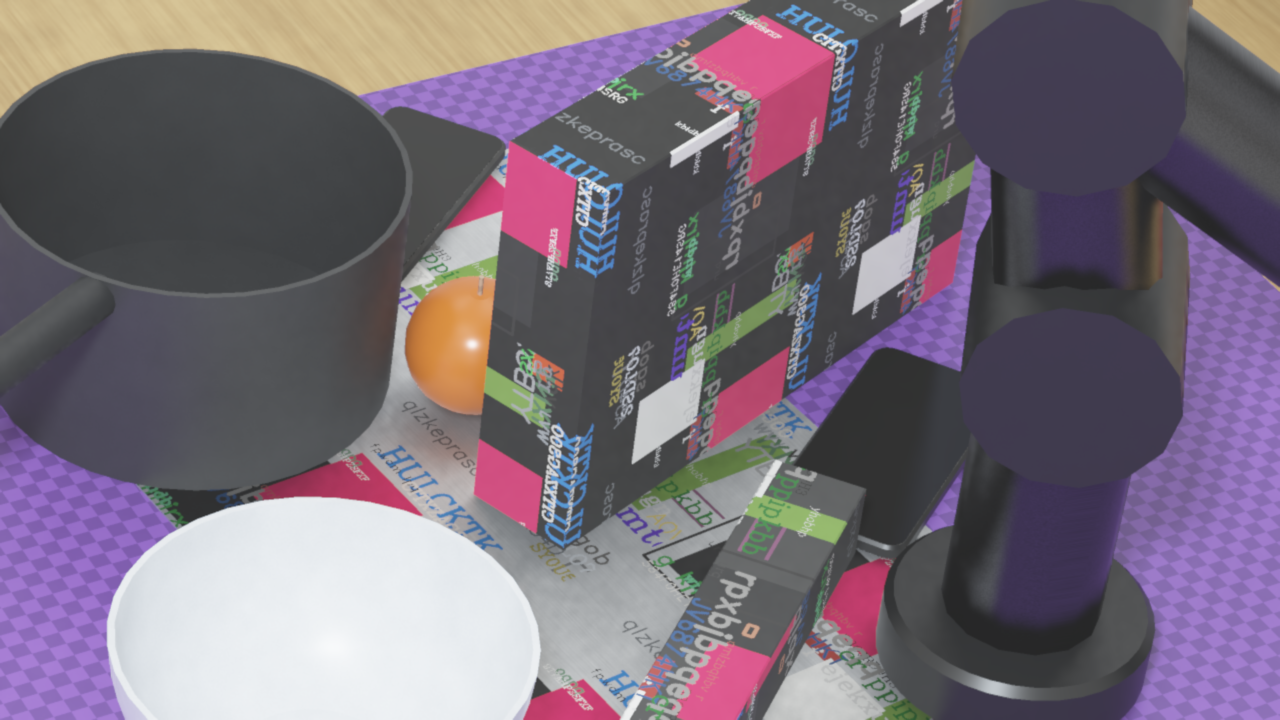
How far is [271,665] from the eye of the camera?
1.913 m

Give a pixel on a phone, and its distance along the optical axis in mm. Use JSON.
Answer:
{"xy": [893, 445], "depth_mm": 2091}

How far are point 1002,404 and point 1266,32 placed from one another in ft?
6.867

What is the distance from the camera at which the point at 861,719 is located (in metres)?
1.945

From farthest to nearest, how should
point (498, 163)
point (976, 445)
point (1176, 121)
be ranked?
point (498, 163) > point (976, 445) > point (1176, 121)

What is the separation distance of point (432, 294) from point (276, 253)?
0.422 feet

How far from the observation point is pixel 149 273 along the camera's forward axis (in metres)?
2.145

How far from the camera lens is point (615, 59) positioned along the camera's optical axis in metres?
2.347

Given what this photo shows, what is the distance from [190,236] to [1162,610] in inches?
20.51

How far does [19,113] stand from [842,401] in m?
0.420

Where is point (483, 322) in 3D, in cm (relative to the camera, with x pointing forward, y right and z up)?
(205.1, -7.4, 1.8)

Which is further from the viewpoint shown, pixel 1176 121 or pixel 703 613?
pixel 703 613

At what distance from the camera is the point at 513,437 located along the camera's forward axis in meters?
2.004

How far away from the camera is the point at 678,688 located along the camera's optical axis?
1.889 m

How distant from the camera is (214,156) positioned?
7.025 ft

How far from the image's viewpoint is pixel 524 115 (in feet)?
7.533

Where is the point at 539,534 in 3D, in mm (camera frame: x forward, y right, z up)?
(2022, -47, -81)
